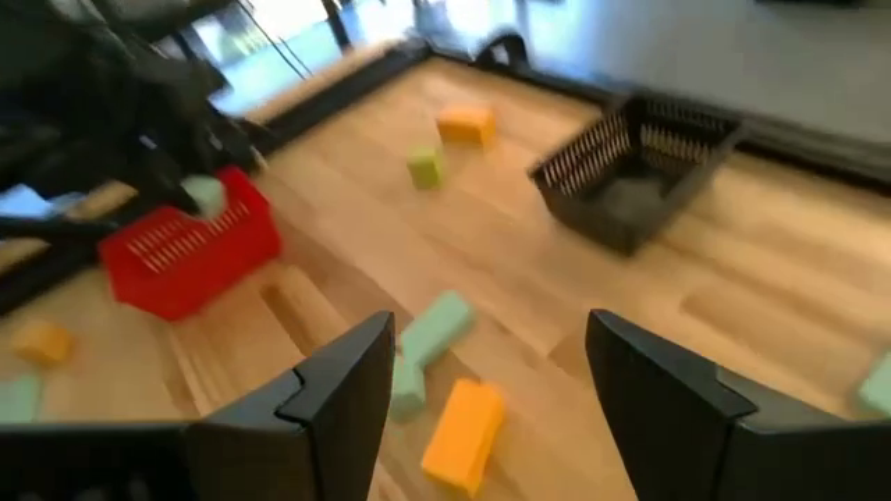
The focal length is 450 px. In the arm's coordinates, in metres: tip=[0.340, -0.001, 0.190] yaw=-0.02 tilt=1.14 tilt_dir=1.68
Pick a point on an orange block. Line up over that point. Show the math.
Orange block: pixel (465, 123)
Going straight down, the gripper lands: below the picture
Gap right in the picture ≈ -0.048 m
Gap up in the picture ≈ 0.400 m
Picture right, in the arm's axes = (cos(yaw), sin(yaw)) = (cos(-0.02), sin(-0.02)) = (1.000, -0.020)
Picture up, in the arm's axes = (-sin(yaw), cos(yaw)) = (0.020, 1.000)
Move = gap right × picture right + gap up × picture up = -0.048 × (1.000, -0.020) + 0.400 × (0.020, 1.000) = (-0.040, 0.401) m
Target = tip + move = (0.340, -0.001) + (-0.040, 0.401) = (0.300, 0.400) m
Length of the move = √((-0.040)² + 0.401²) = 0.403 m
Lined up before the move (within 0.02 m)? 0.403 ≥ 0.02, so no
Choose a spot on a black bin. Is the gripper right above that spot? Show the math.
Black bin: pixel (627, 173)
Going straight down, the gripper lands: below the picture
Gap right in the picture ≈ 0.104 m
Gap up in the picture ≈ 0.295 m
Picture right, in the arm's axes = (cos(yaw), sin(yaw)) = (cos(-0.02), sin(-0.02)) = (1.000, -0.020)
Picture up, in the arm's axes = (-sin(yaw), cos(yaw)) = (0.020, 1.000)
Move = gap right × picture right + gap up × picture up = 0.104 × (1.000, -0.020) + 0.295 × (0.020, 1.000) = (0.110, 0.293) m
Target = tip + move = (0.340, -0.001) + (0.110, 0.293) = (0.450, 0.292) m
Length of the move = √(0.110² + 0.293²) = 0.313 m
Lined up (within 0.02 m)? 0.313 ≥ 0.02, so no
